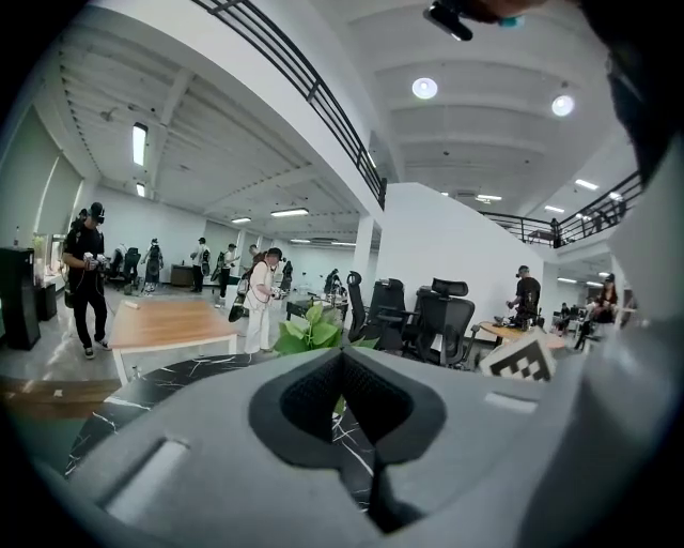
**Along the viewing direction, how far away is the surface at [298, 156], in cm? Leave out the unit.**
200.5

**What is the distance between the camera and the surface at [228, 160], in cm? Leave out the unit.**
202.8

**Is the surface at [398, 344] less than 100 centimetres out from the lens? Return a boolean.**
false

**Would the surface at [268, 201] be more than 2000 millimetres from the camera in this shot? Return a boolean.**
true

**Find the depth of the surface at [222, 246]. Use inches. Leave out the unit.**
192.3

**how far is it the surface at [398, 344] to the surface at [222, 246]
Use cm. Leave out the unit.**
603.2

